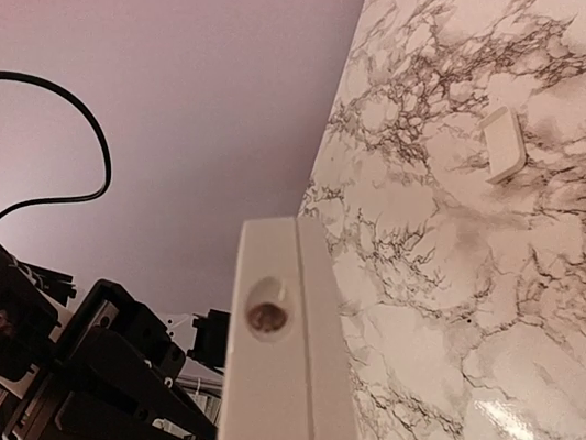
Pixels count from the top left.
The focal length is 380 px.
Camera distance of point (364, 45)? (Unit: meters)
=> Estimated at 0.603 meters.
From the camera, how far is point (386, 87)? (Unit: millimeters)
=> It's roughly 487 millimeters from the lens.
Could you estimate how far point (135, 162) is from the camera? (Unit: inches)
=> 27.2 inches from the camera.
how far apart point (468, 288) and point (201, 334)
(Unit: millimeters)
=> Looks like 392 millimeters.
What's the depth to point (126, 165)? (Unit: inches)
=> Its depth is about 27.1 inches.
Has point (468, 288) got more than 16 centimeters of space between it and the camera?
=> Yes
